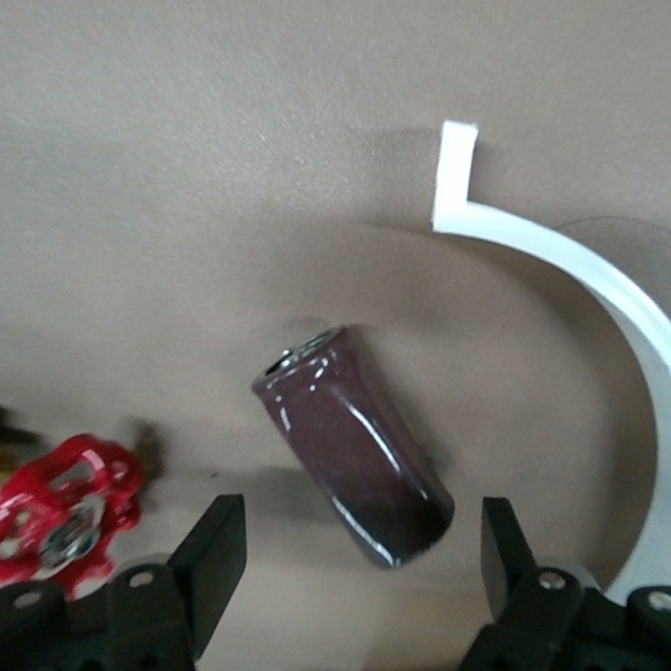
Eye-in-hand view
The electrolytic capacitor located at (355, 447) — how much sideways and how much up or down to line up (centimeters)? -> left: 0.0 cm / up: 3.3 cm
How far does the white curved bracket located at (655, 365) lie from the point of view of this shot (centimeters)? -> roughly 14.9 cm
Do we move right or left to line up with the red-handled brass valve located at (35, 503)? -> left
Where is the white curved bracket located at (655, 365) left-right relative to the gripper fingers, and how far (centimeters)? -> right: 7.9 cm
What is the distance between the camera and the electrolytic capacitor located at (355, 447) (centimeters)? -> roughly 14.4 cm
